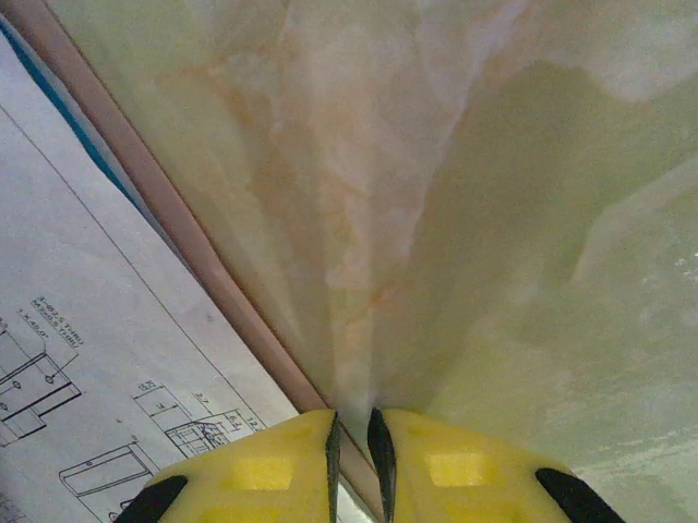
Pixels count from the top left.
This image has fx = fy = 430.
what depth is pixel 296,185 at 7.2 cm.
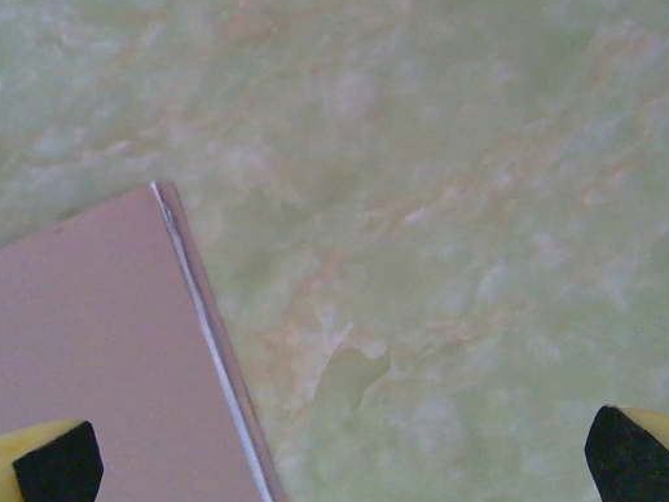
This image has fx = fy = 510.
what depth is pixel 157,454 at 28.1 cm.
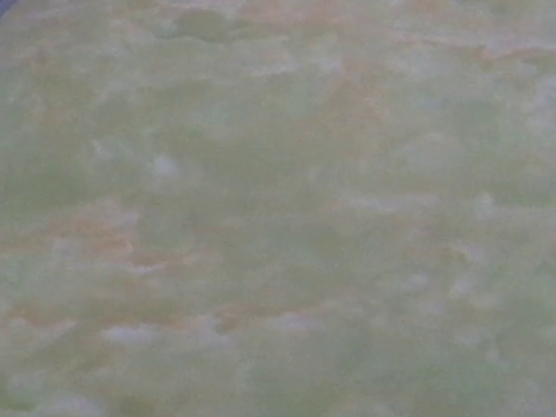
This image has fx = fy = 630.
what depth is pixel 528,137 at 23.1 cm.
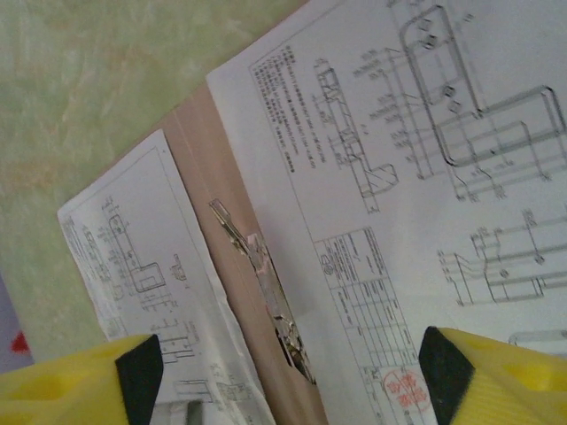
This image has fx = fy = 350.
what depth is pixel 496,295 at 14.9 cm.
